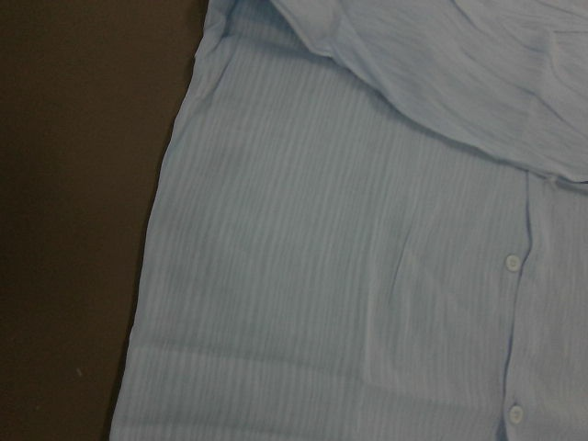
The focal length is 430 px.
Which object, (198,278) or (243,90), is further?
(243,90)

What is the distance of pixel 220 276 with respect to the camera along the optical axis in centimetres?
26.6

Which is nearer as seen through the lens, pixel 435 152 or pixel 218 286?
pixel 218 286

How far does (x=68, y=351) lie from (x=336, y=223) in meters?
0.179

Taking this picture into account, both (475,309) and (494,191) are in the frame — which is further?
(494,191)

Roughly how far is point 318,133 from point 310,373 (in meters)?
0.160

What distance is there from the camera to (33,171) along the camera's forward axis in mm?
245

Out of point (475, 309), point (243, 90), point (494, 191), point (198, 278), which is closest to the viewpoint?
point (198, 278)

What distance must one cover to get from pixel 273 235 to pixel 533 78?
10.18 inches

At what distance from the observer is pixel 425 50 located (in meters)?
0.326

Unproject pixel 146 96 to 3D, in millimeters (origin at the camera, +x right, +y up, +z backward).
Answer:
(-93, 79, -269)

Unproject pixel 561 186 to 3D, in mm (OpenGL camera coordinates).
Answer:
(218, 29, -348)

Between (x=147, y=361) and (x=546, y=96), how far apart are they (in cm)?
36.4

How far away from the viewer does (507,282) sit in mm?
320

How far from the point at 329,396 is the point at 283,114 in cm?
18.8

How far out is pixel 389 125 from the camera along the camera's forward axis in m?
0.313

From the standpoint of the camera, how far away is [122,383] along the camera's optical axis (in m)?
0.243

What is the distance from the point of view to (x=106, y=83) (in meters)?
0.263

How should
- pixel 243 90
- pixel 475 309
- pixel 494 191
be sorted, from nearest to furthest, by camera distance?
pixel 243 90, pixel 475 309, pixel 494 191

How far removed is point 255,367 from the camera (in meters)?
0.264

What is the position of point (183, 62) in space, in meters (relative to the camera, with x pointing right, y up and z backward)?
(-0.072, 0.105, -0.278)

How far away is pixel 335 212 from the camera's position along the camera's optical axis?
29.2 centimetres

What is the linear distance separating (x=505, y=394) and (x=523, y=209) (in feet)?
0.459
